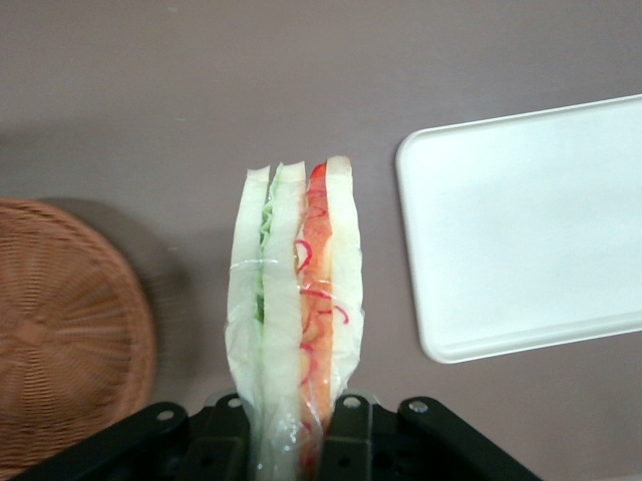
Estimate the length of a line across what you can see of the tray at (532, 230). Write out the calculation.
True size ≈ 26.8 cm
Edges: (514, 116), (551, 345)
Size in the image = √((551 - 514)² + (345 - 116)²) = 232 px
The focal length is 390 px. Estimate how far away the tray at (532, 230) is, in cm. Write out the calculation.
Distance = focal length · true size / size in the image = 390 · 26.8 / 232 = 45.1 cm
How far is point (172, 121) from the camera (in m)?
0.419
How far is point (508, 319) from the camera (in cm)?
45.0
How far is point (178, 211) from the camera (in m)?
0.430
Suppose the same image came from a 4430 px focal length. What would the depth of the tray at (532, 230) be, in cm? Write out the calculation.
Distance = focal length · true size / size in the image = 4430 · 26.8 / 232 = 511.7 cm
